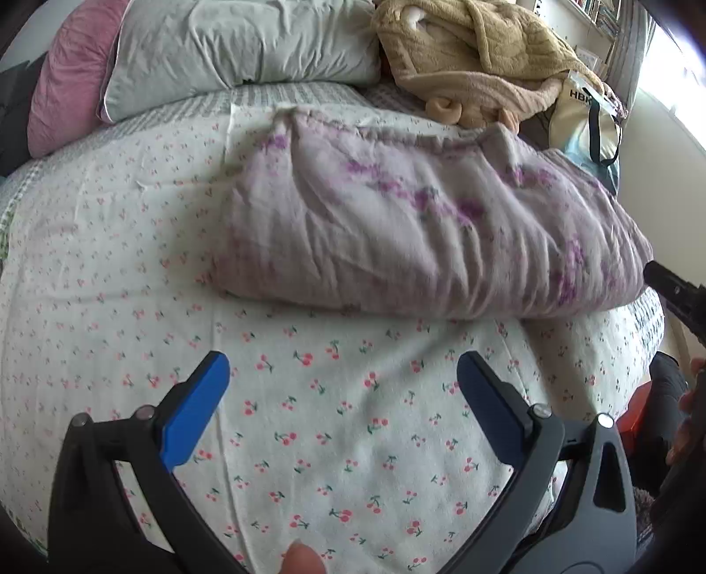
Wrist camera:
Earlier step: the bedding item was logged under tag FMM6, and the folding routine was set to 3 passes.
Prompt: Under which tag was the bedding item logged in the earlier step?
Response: FMM6

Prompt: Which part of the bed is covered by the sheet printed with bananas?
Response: The sheet's print shows cherries, not bananas.

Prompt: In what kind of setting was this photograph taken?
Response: A bedroom, over a bed

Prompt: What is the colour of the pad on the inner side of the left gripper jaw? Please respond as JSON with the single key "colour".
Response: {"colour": "blue"}

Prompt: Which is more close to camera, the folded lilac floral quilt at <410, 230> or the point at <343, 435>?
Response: the point at <343, 435>

